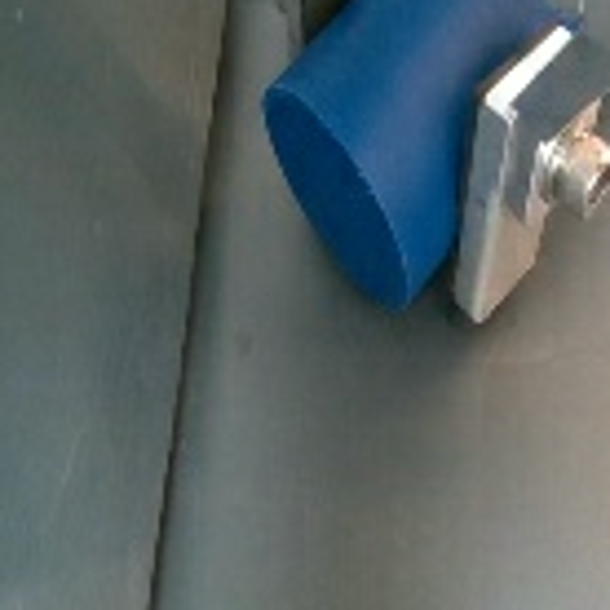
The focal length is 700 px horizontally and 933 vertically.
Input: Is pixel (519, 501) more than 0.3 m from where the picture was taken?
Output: No
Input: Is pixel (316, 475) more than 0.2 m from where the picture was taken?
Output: No
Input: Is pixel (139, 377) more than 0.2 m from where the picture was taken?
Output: No
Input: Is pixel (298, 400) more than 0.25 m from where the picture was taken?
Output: No
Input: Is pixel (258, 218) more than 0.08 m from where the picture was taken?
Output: Yes
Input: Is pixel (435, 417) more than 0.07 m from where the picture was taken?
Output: Yes
